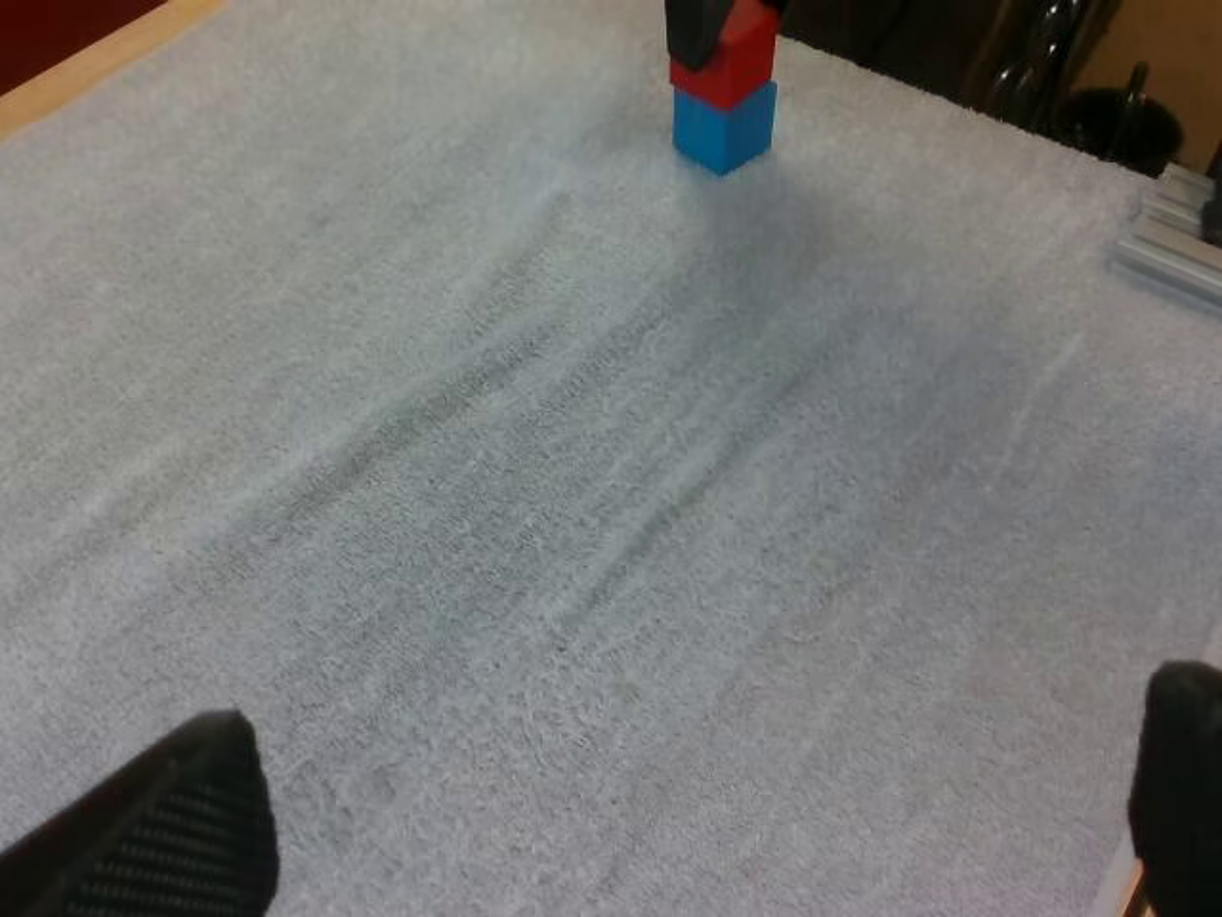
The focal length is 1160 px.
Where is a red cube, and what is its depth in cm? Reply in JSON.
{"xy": [739, 67], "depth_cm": 59.2}
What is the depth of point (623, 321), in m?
0.564
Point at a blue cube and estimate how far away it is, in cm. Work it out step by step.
Position in the image: (718, 138)
Edges: (674, 128), (772, 128)
Size in pixels = 772 - 674 = 98 px
Actual size ~ 5.3 cm
Distance from the camera = focal length * actual size / size in pixels = 1160 * 5.3 / 98 = 62.7 cm
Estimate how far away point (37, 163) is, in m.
0.637
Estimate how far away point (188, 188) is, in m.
0.624
